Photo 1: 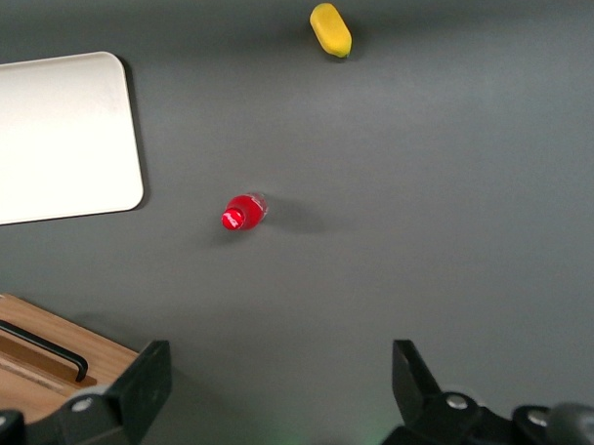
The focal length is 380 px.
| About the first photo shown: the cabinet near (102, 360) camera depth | 64.0 cm |
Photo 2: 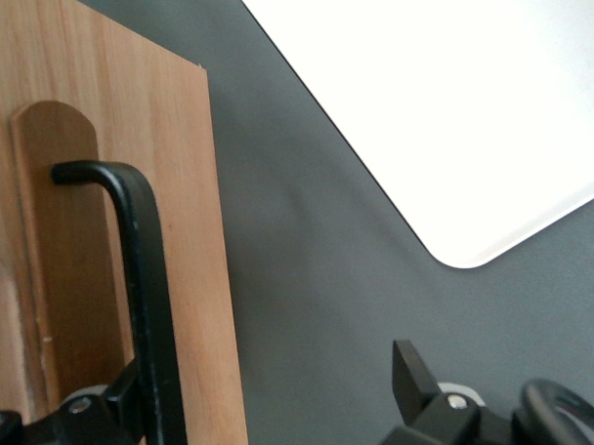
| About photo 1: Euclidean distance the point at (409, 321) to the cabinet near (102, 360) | 54.0 cm |
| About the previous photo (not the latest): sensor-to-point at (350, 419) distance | 71.0 cm |
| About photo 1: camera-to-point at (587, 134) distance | 62.9 cm |
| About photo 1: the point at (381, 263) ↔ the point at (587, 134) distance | 41.5 cm |
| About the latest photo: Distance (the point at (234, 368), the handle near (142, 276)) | 14.1 cm |
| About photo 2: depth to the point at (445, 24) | 32.3 cm |
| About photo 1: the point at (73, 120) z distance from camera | 65.6 cm |
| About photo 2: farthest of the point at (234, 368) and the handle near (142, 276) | the point at (234, 368) |
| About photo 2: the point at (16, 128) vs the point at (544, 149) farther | the point at (544, 149) |
